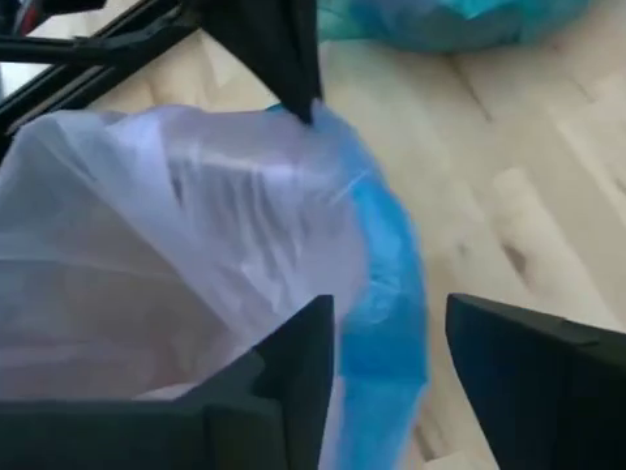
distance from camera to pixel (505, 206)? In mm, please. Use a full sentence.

From the viewpoint of this photo, pixel (505, 206) is 340 mm away.

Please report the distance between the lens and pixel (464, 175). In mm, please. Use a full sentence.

In this image, the depth of pixel (464, 175) is roughly 360 mm.

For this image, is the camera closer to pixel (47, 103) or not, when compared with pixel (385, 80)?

No

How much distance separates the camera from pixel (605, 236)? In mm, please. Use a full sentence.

Seen from the camera, pixel (605, 236) lies at a depth of 306 mm.

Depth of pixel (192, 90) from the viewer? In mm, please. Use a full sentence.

Measured from the camera, pixel (192, 90) is 508 mm away.

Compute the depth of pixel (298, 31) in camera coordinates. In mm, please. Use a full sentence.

The camera sees pixel (298, 31) at a depth of 206 mm.

